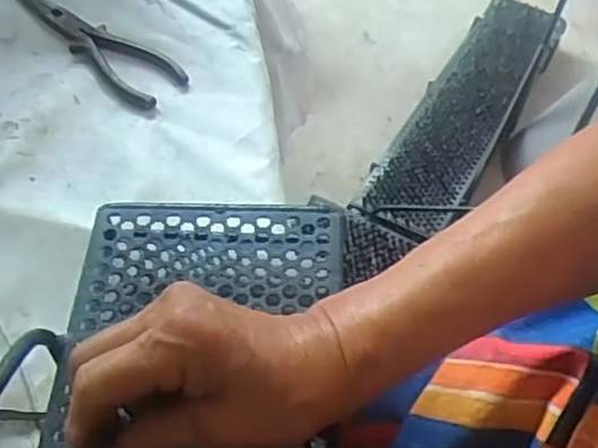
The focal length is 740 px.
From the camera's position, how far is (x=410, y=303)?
1.053 ft

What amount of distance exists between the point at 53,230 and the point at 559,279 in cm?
33.4

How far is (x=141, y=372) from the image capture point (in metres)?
0.29

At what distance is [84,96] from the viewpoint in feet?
1.90

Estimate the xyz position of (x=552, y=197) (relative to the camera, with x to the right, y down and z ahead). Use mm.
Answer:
(110, -12, 321)

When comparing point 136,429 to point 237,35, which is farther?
point 237,35

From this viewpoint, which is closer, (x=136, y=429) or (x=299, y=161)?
(x=136, y=429)

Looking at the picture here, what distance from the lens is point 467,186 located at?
115.9 centimetres

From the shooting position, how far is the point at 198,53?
61.0cm

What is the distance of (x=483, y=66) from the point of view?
1302mm

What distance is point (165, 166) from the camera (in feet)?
1.76

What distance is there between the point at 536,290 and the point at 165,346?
0.16 meters

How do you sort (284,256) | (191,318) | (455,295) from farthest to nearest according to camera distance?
(284,256) > (455,295) > (191,318)

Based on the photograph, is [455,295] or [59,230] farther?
[59,230]

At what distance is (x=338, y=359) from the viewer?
312 millimetres

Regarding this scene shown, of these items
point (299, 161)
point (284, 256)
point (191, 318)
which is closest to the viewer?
point (191, 318)

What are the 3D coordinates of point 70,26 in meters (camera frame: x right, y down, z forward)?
(-0.194, -0.168, 0.621)

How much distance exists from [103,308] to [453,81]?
1.01 metres

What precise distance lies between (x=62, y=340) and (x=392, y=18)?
1.31 metres

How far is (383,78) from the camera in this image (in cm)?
143.0

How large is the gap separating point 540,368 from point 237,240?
181mm

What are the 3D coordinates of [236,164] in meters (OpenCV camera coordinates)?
(-0.046, -0.044, 0.544)

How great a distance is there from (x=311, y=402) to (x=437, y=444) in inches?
5.30
